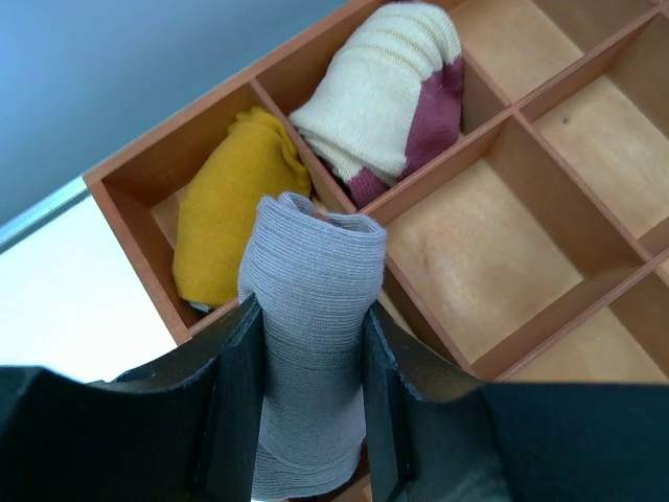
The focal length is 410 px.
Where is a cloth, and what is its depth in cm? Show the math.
Location: (254, 164)
Edges: (178, 289), (287, 134)
Size in pixels = sqrt((287 - 178)^2 + (289 - 134)^2) = 189 px
True size ≈ 8.4 cm
Distance = focal length * true size / size in pixels = 410 * 8.4 / 189 = 18.2 cm
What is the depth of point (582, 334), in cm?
19.8
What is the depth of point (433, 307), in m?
0.205
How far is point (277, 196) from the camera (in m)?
0.187
